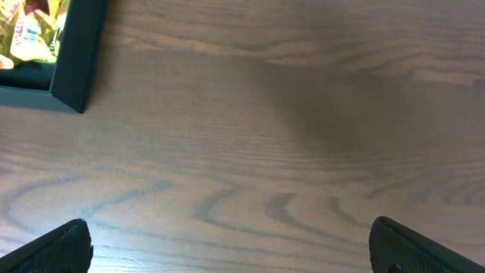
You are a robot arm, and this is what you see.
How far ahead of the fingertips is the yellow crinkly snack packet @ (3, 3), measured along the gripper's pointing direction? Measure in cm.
30.8 cm
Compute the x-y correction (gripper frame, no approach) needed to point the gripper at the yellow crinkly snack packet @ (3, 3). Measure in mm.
left: 272 mm, up: 73 mm
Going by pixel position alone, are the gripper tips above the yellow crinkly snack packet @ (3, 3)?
no
